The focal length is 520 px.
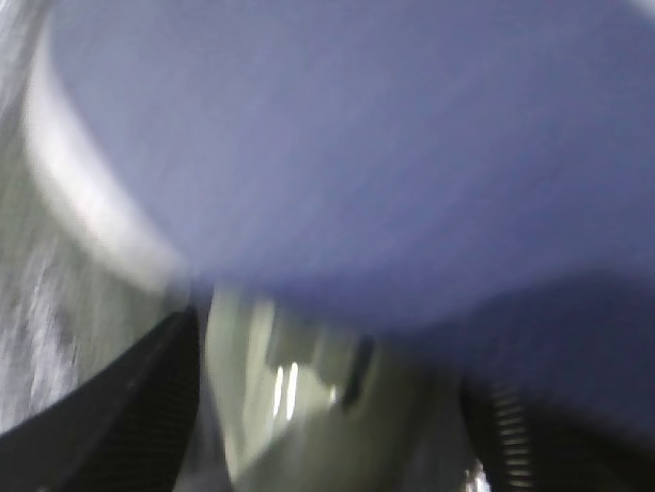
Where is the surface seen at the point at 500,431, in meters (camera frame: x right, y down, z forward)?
(0.025, 0.027, 0.078)

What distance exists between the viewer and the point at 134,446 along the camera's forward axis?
72mm

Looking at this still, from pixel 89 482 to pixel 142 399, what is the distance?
0.060 feet

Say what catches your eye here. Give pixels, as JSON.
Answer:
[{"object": "navy fabric", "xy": [363, 132]}, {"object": "pale green lunch box", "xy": [298, 420]}]

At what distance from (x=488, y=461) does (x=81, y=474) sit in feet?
0.19

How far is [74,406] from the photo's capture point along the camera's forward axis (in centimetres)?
7.7

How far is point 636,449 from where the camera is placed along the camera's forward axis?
6.7 centimetres

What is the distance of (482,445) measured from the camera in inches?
3.43

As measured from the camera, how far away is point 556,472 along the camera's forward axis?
0.06m

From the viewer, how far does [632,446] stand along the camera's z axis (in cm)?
6.8

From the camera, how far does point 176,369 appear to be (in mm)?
90

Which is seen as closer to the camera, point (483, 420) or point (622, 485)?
point (622, 485)

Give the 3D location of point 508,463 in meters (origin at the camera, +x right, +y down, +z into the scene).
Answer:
(0.026, 0.031, 0.076)

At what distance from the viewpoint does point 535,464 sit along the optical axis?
67mm
